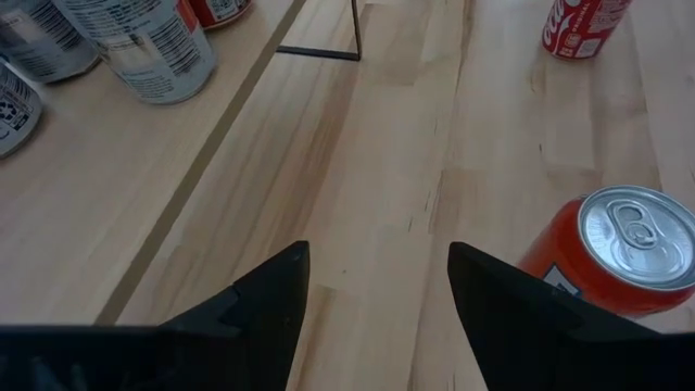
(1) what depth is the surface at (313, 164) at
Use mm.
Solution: 361
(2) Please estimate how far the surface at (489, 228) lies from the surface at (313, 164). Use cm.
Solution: 18
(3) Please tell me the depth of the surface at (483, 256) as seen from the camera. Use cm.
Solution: 9
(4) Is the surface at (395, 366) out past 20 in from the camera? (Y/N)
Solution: N
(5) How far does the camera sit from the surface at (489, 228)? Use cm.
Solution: 31
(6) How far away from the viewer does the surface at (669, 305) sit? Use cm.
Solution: 16
